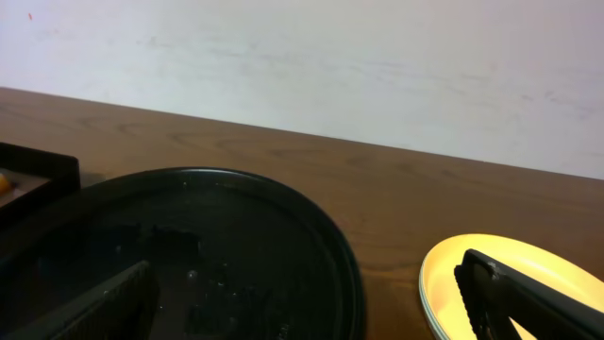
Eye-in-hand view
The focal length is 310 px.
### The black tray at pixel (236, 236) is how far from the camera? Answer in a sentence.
Seen from the camera, the black tray at pixel (236, 236) lies at a depth of 35.6 centimeters.

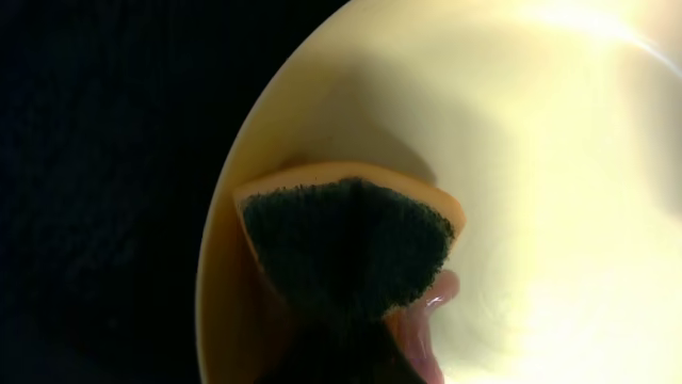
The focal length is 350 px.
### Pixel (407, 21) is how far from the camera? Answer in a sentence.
Seen from the camera, pixel (407, 21) lies at a depth of 9.7 centimeters.

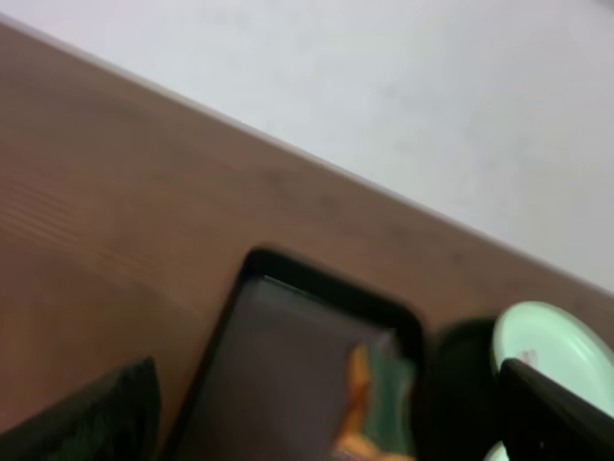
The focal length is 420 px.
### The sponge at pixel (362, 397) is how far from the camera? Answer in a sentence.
Seen from the camera, the sponge at pixel (362, 397) lies at a depth of 34.2 centimeters.

